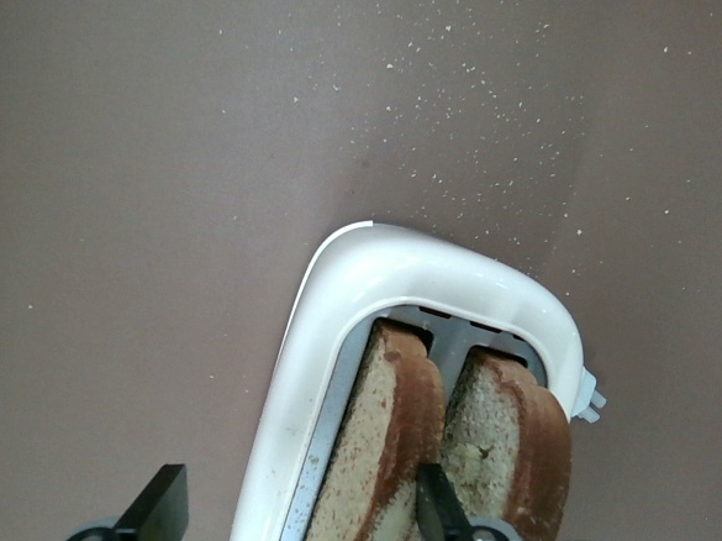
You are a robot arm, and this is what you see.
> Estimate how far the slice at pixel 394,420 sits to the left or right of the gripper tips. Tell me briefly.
Estimate: 2.9 cm right.
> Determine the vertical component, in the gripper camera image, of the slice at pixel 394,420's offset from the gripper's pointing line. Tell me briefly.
That's 2.9 cm up, gripper frame.
